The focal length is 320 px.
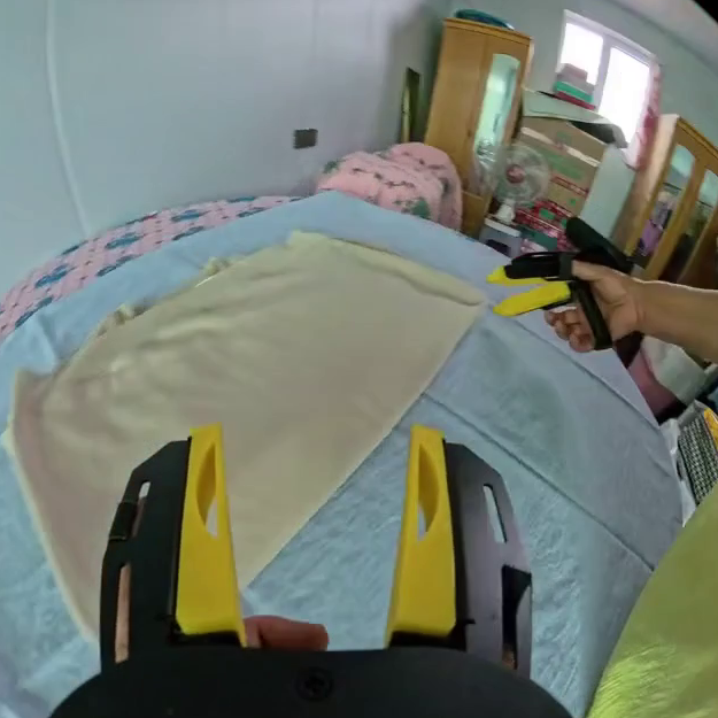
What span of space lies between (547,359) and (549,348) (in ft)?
0.122

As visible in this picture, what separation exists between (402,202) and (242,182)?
0.702 m

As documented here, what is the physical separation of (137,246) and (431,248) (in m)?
0.705

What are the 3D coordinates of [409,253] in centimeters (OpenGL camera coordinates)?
(11.6, 24.0, -73.1)

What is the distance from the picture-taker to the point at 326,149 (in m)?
1.644

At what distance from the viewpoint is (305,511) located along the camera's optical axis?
251 millimetres

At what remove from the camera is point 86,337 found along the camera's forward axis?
398 mm

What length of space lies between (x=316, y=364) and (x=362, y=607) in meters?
0.256

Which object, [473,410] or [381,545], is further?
[473,410]

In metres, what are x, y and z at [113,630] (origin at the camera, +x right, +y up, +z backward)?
(-0.052, -0.055, -0.039)

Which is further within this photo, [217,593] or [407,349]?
[407,349]

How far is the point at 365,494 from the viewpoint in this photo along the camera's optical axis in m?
0.291

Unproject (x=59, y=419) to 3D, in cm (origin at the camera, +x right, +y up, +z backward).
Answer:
(-32.4, -4.8, -25.2)

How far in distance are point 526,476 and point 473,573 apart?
1.093 ft

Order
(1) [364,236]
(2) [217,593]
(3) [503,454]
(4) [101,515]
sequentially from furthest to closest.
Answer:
1. (1) [364,236]
2. (3) [503,454]
3. (4) [101,515]
4. (2) [217,593]

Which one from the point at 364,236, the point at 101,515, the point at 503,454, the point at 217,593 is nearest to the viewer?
the point at 217,593

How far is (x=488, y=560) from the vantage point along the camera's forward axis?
68 millimetres

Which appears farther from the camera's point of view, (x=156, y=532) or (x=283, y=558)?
(x=283, y=558)

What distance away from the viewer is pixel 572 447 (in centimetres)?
38.5

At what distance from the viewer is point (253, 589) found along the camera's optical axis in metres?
0.205

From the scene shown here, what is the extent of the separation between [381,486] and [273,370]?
0.561ft

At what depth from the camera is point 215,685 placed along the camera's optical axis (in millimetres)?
31

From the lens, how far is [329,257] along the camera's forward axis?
1.930 ft
